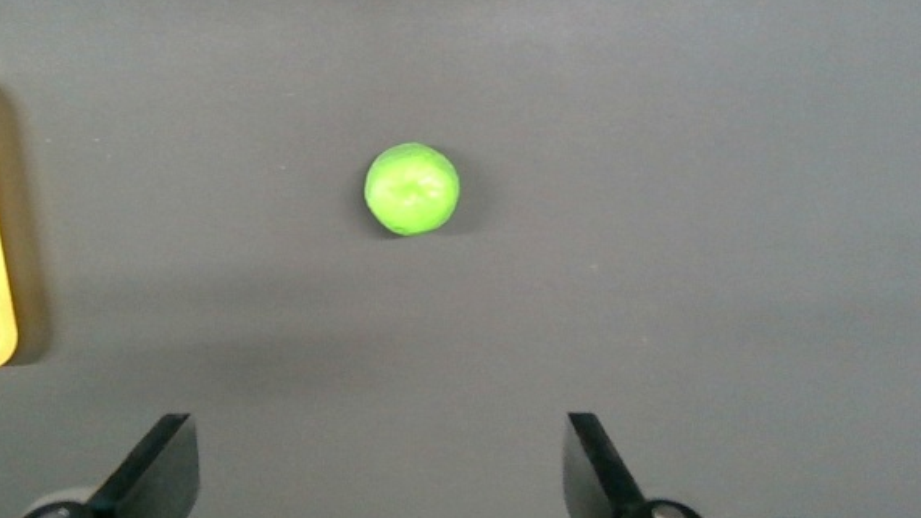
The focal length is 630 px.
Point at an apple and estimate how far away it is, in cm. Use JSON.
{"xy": [412, 187], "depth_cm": 47.6}
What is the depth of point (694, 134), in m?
0.541
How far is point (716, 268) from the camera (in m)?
0.563
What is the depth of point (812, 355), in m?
0.578
